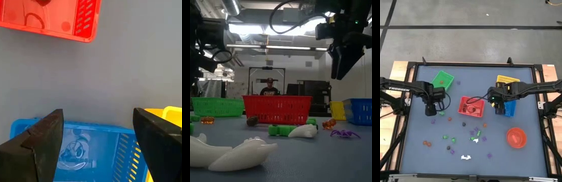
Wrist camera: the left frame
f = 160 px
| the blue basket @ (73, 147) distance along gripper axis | 8.5 cm. |
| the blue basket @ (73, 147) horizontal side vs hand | Left. |
